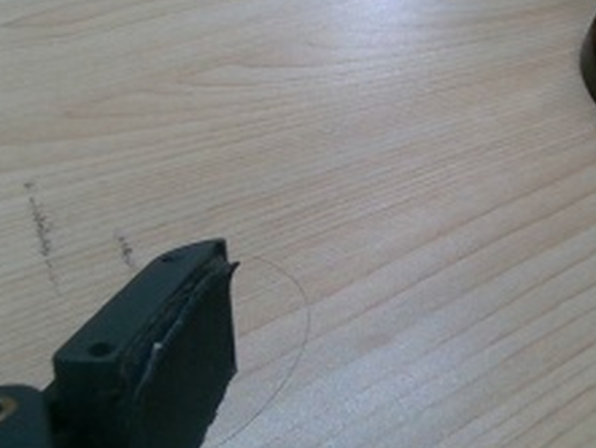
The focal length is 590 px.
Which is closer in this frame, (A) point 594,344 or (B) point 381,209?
(A) point 594,344

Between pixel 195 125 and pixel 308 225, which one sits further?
pixel 195 125

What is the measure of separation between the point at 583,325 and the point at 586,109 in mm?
97

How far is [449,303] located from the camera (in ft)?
0.570

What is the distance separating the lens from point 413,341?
16.7cm

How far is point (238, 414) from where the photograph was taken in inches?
6.18

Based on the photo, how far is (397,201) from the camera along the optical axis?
0.643 feet

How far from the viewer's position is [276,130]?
0.214 metres

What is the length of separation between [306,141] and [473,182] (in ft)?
0.200

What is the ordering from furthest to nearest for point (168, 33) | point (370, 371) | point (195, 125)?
point (168, 33) → point (195, 125) → point (370, 371)

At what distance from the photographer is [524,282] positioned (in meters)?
0.177

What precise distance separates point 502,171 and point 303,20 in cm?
10.7

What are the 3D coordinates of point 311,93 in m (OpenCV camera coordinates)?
(0.006, -0.049, 0.224)

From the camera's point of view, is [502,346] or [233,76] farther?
[233,76]

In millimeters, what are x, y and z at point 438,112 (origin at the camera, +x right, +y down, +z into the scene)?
(54, -43, 219)

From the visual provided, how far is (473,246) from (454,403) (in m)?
0.053

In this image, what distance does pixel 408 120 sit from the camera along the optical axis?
0.217 metres

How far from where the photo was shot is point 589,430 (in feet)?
0.495

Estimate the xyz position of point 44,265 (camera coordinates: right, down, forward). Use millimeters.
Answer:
(-73, 12, 183)

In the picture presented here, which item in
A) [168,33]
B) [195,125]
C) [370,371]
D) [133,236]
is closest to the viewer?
[370,371]

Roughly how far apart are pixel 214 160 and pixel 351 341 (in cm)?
8.0

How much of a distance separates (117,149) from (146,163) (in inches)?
0.47

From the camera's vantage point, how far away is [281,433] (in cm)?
15.4
